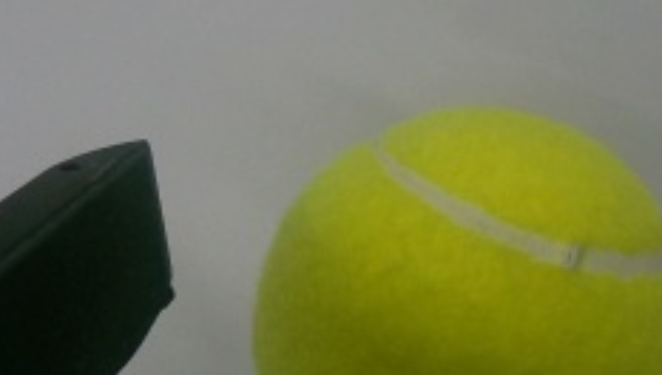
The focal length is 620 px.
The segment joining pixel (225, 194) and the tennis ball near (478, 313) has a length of 0.099 m.
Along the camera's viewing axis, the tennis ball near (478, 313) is 0.068 m out.
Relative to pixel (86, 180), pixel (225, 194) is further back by 0.078 m.
